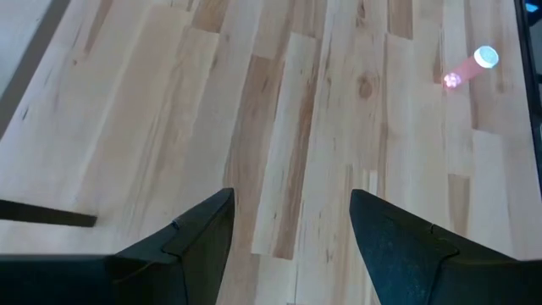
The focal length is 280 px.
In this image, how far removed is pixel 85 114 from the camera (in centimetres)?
28.7

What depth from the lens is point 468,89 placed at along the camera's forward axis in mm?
381

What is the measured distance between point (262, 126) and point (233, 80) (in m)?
0.068

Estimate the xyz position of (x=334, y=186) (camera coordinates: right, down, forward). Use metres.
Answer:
(0.070, 0.036, 0.309)

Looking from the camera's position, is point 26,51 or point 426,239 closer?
point 426,239

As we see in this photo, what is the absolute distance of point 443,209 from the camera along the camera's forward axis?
32.2 centimetres

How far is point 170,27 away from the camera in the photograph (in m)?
0.334

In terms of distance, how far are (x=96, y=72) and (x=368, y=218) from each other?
330 millimetres

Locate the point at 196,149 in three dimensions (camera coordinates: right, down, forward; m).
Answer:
(-0.082, -0.006, 0.296)

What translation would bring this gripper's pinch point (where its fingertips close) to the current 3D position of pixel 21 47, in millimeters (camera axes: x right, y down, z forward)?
(-146, -77, 37)

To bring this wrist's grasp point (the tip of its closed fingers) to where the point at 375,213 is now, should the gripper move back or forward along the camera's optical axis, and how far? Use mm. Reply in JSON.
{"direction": "back", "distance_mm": 23}

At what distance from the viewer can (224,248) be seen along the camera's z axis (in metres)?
0.090

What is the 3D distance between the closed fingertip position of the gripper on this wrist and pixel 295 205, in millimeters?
190

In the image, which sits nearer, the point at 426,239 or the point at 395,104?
the point at 426,239

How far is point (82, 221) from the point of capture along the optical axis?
256 millimetres

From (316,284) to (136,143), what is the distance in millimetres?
236

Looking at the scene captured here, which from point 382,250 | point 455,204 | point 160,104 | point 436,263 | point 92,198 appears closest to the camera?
point 436,263

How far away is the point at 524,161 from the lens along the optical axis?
361 millimetres

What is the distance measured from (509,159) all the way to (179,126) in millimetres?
420

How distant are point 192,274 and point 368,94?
339mm

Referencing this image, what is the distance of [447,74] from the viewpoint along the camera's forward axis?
376 mm

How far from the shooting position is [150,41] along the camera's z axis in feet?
1.063

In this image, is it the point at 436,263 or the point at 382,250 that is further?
the point at 382,250

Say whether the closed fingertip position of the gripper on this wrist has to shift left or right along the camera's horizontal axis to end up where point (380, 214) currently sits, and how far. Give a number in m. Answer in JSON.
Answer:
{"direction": "right", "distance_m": 0.023}

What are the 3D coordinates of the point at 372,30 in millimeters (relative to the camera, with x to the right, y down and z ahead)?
(140, -176, 384)

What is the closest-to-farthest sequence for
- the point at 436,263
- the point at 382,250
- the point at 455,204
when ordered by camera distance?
the point at 436,263 → the point at 382,250 → the point at 455,204
